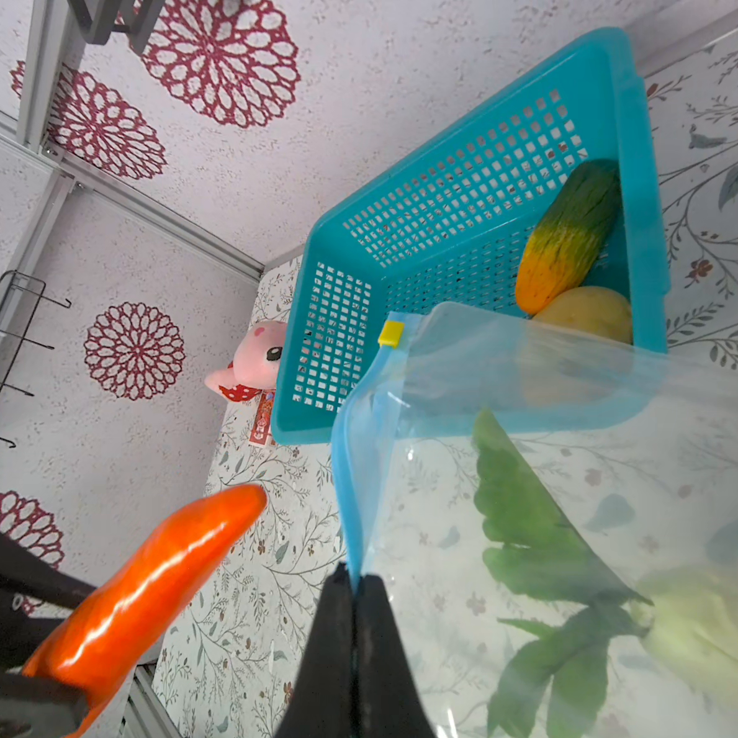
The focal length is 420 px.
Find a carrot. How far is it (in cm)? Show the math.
Location: (88, 655)
Edge pixels: (112, 578), (169, 625)
Apparent span = sqrt((169 - 112)^2 + (625 - 578)^2) = 74 px
Actual span ≈ 2.6 cm
Depth = focal length * actual span / apparent span = 420 * 2.6 / 74 = 14.8 cm
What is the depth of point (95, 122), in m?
0.63
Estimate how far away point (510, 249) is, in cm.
40.9
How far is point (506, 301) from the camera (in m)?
0.39
